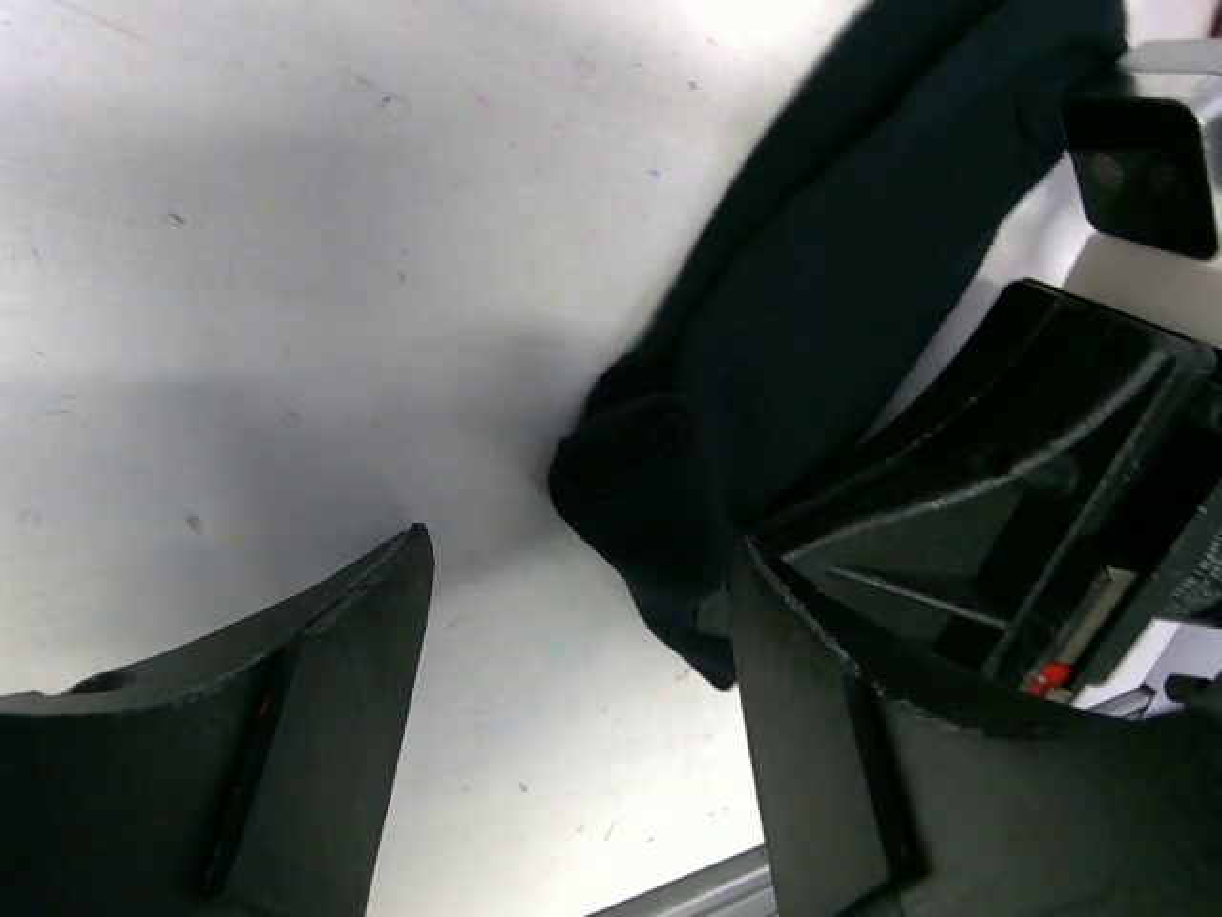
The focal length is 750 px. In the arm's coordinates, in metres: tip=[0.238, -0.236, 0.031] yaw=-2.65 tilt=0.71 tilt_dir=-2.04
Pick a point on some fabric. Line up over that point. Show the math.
Fabric: at (850, 234)
Spot straight below the gripper: (523, 502)
Offset right in the image ≈ 0.084 m
Offset up in the image ≈ 0.051 m
Image right, in the arm's axes = (cos(yaw), sin(yaw)) = (cos(-2.65), sin(-2.65)) = (-0.882, -0.472)
Image up, in the arm's axes = (-sin(yaw), cos(yaw)) = (0.472, -0.882)
Move = offset right × image right + offset up × image up = 0.084 × (-0.882, -0.472) + 0.051 × (0.472, -0.882) = (-0.050, -0.085) m
New position = tip + move = (0.238, -0.236) + (-0.050, -0.085) = (0.188, -0.321) m
Distance to move = √((-0.050)² + (-0.085)²) = 0.099 m
Lined up before the move (within 0.02 m)? 0.099 ≥ 0.02, so no
